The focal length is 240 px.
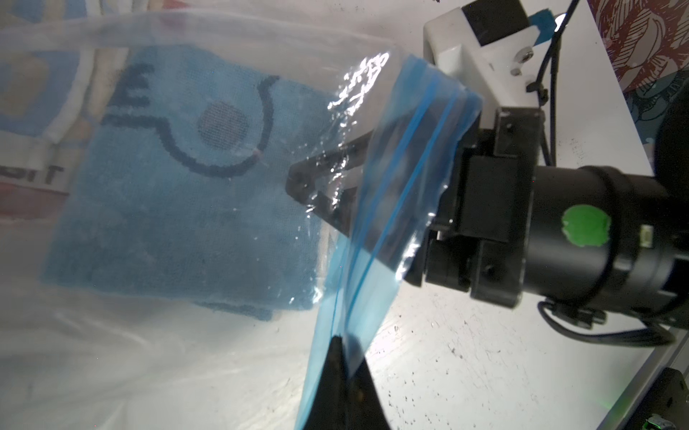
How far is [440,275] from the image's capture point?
108 mm

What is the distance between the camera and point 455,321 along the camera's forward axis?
0.712 feet

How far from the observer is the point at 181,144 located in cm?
14.1

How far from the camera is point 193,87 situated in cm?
14.6

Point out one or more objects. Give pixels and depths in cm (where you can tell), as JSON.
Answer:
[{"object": "blue zip strip", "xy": [411, 129]}, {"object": "vacuum bag", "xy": [208, 37]}, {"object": "folded towel", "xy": [178, 208], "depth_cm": 14.1}]

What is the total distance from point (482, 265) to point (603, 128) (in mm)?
420

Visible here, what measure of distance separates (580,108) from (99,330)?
20.67 inches

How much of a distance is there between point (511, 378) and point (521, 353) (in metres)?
0.03

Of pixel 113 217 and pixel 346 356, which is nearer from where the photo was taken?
pixel 346 356

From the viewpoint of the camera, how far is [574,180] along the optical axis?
9.8 cm

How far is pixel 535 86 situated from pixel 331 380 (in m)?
0.16

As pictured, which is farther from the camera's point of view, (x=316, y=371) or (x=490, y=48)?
(x=316, y=371)

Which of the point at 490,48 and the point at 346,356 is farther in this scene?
the point at 490,48

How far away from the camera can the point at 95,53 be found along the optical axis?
0.14 m

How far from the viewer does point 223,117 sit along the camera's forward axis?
0.15m

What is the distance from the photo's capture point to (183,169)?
140 mm

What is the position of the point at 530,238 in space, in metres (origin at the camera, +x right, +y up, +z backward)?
(0.073, -0.010, -0.094)

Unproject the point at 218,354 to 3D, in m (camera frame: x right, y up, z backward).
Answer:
(-0.080, -0.087, -0.154)
